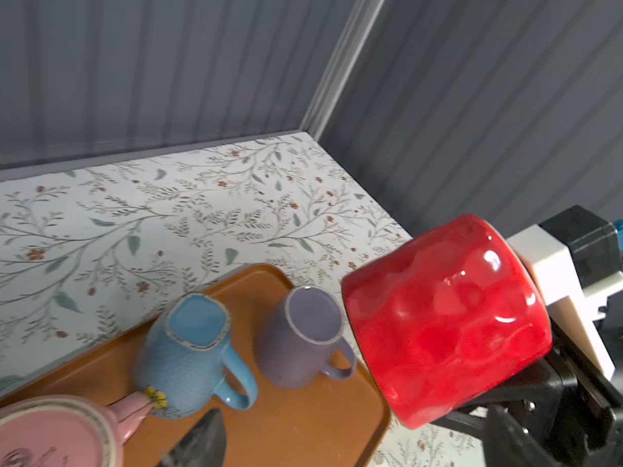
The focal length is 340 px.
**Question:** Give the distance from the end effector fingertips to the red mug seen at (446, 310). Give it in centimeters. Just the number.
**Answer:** 8.0

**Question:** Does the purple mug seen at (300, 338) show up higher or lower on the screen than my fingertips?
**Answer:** higher

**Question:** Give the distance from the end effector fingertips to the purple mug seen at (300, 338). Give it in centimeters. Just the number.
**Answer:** 27.3

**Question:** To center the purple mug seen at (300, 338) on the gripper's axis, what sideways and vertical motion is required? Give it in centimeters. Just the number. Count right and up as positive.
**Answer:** [-5.2, -16.5]

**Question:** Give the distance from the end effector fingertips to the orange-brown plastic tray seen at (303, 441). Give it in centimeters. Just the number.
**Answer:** 33.1

